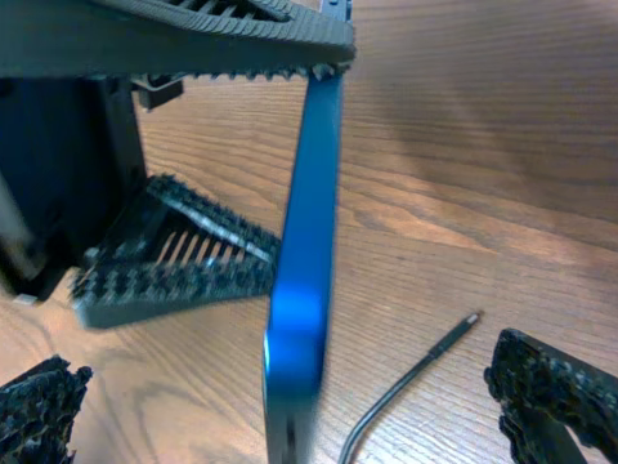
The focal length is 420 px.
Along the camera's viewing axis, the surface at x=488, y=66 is 0.32 meters out.
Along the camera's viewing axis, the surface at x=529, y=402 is 0.08 meters out.
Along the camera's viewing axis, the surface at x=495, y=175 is 0.29 meters out.
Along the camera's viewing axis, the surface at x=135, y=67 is 0.08 meters out.
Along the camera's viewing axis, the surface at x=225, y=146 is 0.46 meters out.
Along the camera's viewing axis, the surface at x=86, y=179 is 0.13 meters out.
